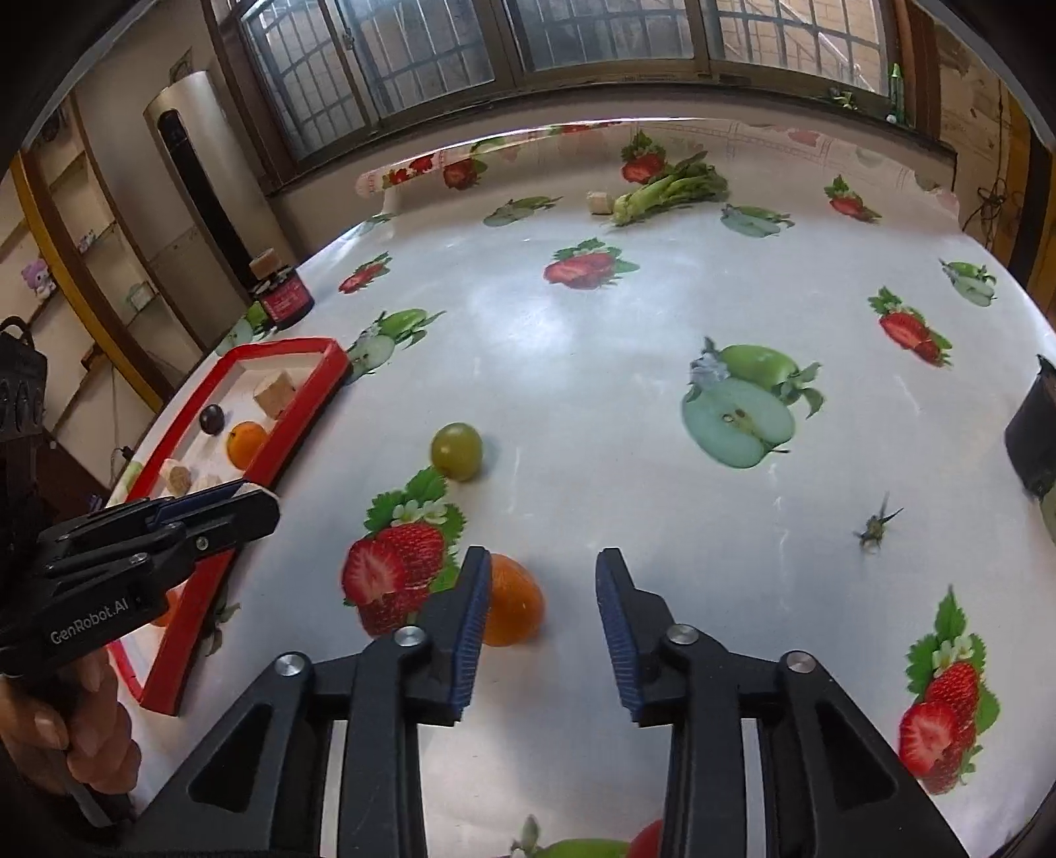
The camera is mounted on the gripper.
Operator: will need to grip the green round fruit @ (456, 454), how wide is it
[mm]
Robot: 25mm
